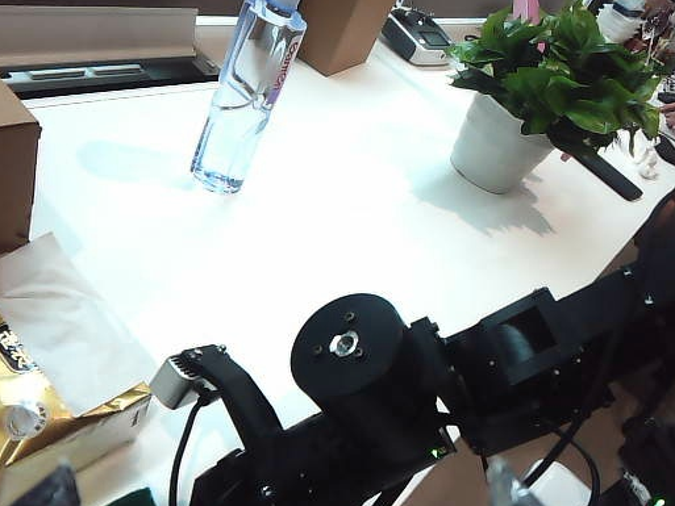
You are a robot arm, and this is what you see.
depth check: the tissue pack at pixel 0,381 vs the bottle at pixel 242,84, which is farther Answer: the bottle
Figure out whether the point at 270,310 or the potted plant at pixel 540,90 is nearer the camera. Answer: the point at 270,310
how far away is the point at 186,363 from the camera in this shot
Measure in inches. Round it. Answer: 15 inches
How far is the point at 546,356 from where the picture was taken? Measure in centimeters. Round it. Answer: 32 centimeters
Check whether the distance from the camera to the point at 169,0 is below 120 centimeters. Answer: yes
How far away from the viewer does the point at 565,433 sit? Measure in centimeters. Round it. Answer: 32 centimeters
